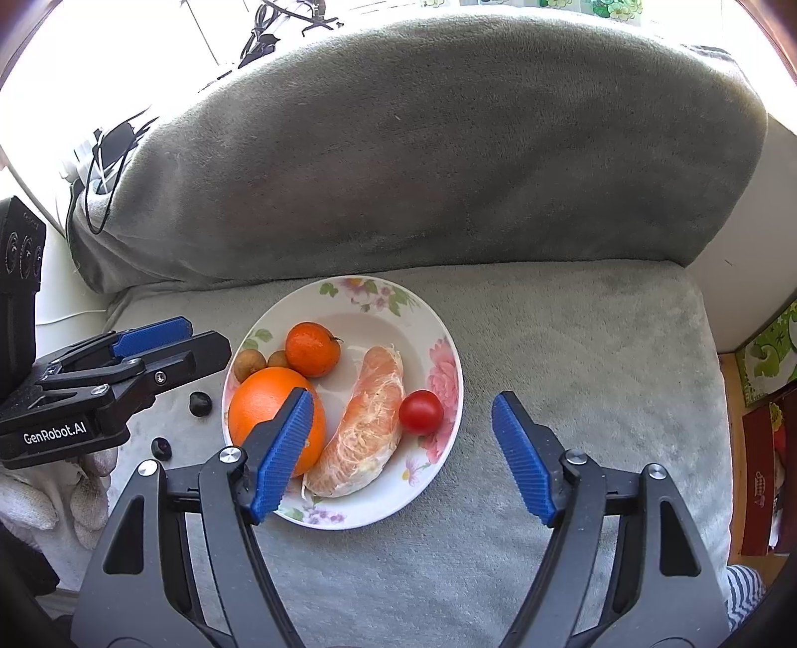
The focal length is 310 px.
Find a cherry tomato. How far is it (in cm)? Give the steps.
Pixel: (422, 410)
Edge pixels: (401, 423), (440, 403)
Apparent size = sqrt((440 - 401)^2 + (423 - 403)^2) = 44 px
Physical size: about 2.4 cm
Depth = focal length * physical size / apparent size = 310 * 2.4 / 44 = 16.9 cm
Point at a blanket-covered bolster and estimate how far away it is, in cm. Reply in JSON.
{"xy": [521, 136], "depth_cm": 14.4}
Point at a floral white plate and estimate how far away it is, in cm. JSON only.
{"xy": [366, 311], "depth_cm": 22.9}
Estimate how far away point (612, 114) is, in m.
0.113
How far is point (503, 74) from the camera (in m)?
0.114
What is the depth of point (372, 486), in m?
0.163
